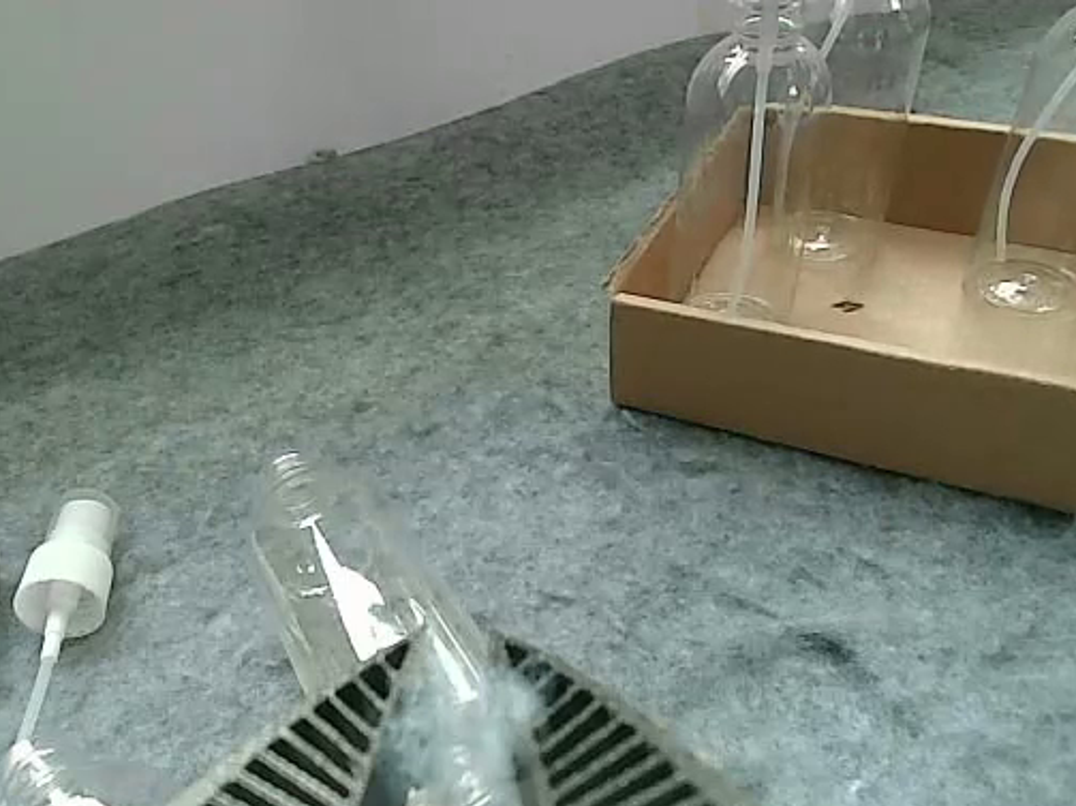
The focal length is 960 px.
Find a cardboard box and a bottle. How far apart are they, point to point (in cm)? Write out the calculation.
Cardboard box: pixel (886, 385), depth ~ 26.5 cm
Bottle: pixel (762, 80), depth ~ 27.4 cm
Difference across the image ~ 9.3 cm
Depth difference = 27.4 - 26.5 = 0.9 cm
Distance = sqrt(difference across the image**2 + depth difference**2) = sqrt(9.3**2 + 0.9**2) = 9.3 cm
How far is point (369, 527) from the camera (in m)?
0.282
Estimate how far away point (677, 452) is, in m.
0.297
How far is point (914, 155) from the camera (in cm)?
36.1
